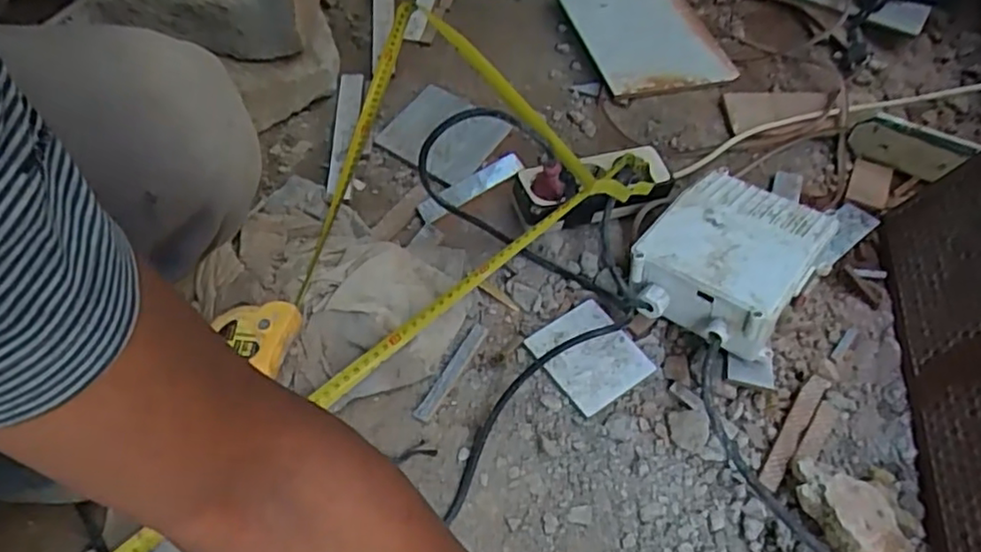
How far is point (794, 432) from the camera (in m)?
0.55
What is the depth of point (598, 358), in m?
0.58
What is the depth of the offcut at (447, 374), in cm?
57.5
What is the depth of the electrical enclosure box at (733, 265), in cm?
60.4
